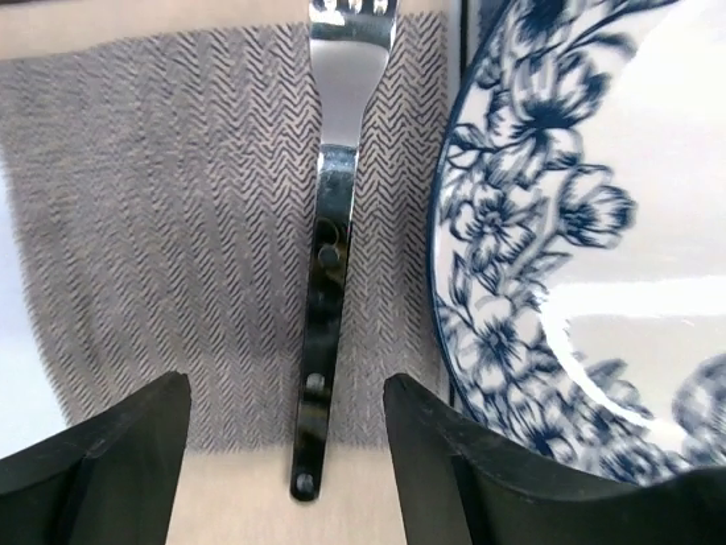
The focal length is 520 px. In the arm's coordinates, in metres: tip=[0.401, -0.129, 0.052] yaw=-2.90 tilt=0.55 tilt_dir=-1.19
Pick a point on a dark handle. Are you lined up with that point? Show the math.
Dark handle: pixel (322, 305)
Going straight down, the gripper lands at: (297, 342)
Error right in the image ≈ 0.009 m
Error up in the image ≈ 0.015 m
Image right, in the arm's axes = (cos(yaw), sin(yaw)) = (cos(-2.90), sin(-2.90)) = (-0.971, -0.239)
Image up, in the arm's axes = (-sin(yaw), cos(yaw)) = (0.239, -0.971)
Move = error right × image right + error up × image up = 0.009 × (-0.971, -0.239) + 0.015 × (0.239, -0.971) = (-0.005, -0.017) m
Target = tip + move = (0.401, -0.129) + (-0.005, -0.017) = (0.396, -0.146) m
Distance to move = √((-0.005)² + (-0.017)²) = 0.018 m
Lined up (within 0.02 m)? 0.018 < 0.02, so yes
